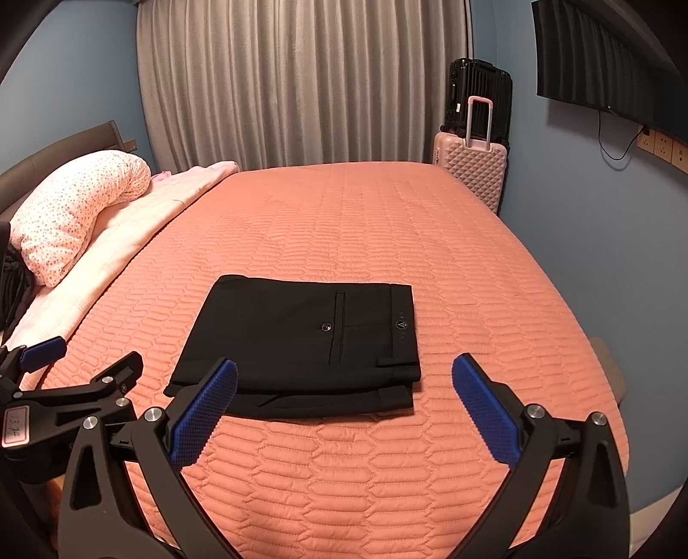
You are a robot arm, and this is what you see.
### Can you tell how far point (334,252) is from the camera in mm?
Roughly 590 mm.

### Estimate the camera's range to point (542,121). Give it in mm.
Roughly 854 mm.

### Can you tell how far point (241,164) is from the camera in mm?
Roughly 1679 mm.

### Which is nearer in depth, point (257,213) or point (186,432)?
Point (186,432).

### how far apart point (391,81) and point (241,164)
Give it in mm.
Roughly 1170 mm.

